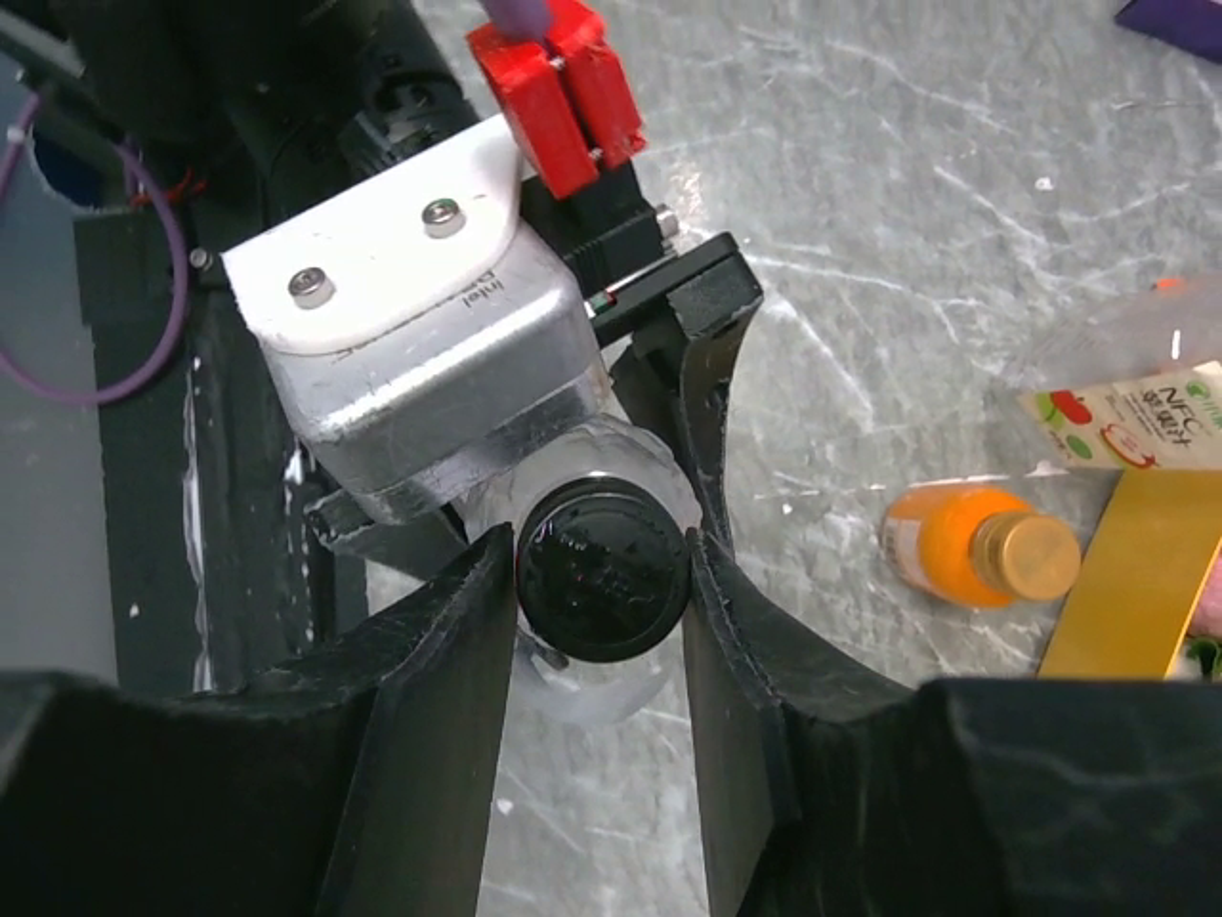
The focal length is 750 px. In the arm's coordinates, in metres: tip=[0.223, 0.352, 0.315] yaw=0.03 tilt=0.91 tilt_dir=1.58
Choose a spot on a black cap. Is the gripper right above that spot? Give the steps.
Black cap: at (604, 574)
Spot straight below the gripper: (598, 547)
Error right in the picture ≈ 0.002 m
Error up in the picture ≈ -0.003 m
Picture right, in the arm's axes = (cos(yaw), sin(yaw)) = (cos(0.03), sin(0.03)) = (1.000, 0.030)
Picture up, in the arm's axes = (-sin(yaw), cos(yaw)) = (-0.030, 1.000)
Move = error right * picture right + error up * picture up = 0.002 * (1.000, 0.030) + (-0.003) * (-0.030, 1.000) = (0.002, -0.003) m
Goal = tip + move = (0.223, 0.352) + (0.002, -0.003) = (0.225, 0.349) m
Length of the move = sqrt(0.002^2 + (-0.003)^2) = 0.004 m
Lined up (within 0.02 m)? 0.004 < 0.02, so yes
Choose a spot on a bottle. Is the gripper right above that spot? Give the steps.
Bottle: at (974, 545)
Spot straight below the gripper: (598, 547)
Error right in the picture ≈ 0.175 m
Error up in the picture ≈ -0.016 m
Picture right, in the arm's axes = (cos(yaw), sin(yaw)) = (cos(0.03), sin(0.03)) = (1.000, 0.030)
Picture up, in the arm's axes = (-sin(yaw), cos(yaw)) = (-0.030, 1.000)
Move = error right * picture right + error up * picture up = 0.175 * (1.000, 0.030) + (-0.016) * (-0.030, 1.000) = (0.175, -0.011) m
Goal = tip + move = (0.223, 0.352) + (0.175, -0.011) = (0.398, 0.341) m
Length of the move = sqrt(0.175^2 + (-0.011)^2) = 0.175 m
Lined up (within 0.02 m)? 0.175 >= 0.02, so no
